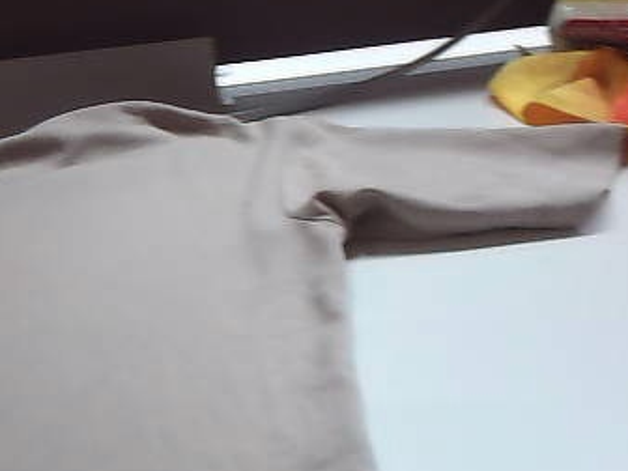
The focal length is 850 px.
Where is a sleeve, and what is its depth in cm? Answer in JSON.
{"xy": [473, 176], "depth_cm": 55.8}
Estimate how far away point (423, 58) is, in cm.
75.9
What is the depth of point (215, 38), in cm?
73.9
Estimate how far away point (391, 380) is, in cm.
37.5
